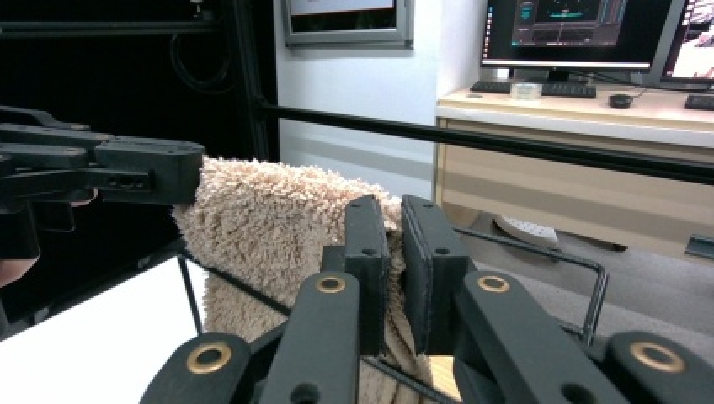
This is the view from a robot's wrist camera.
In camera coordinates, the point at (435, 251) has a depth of 3.0 inches.
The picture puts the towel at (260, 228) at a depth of 6.3 inches.
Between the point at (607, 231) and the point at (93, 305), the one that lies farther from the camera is the point at (607, 231).
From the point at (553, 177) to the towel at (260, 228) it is 50.7 inches.
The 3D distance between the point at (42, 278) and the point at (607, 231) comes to 77.6 inches.
